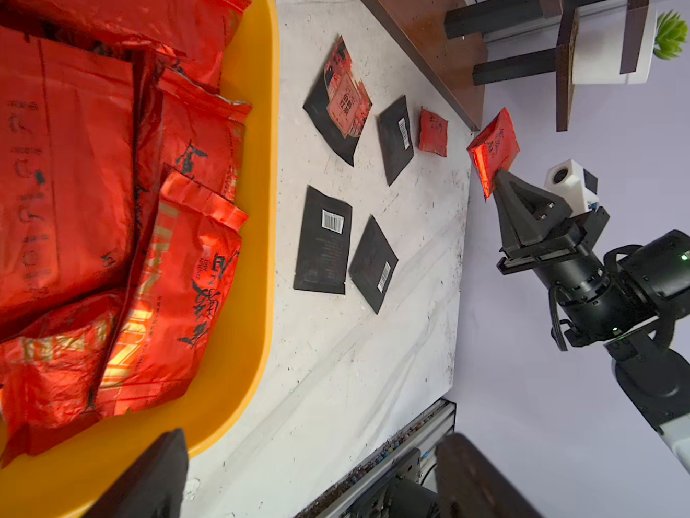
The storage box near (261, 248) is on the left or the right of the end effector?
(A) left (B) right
A
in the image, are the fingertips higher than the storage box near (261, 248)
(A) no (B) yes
A
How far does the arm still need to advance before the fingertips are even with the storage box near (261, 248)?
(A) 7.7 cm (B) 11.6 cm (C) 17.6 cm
B
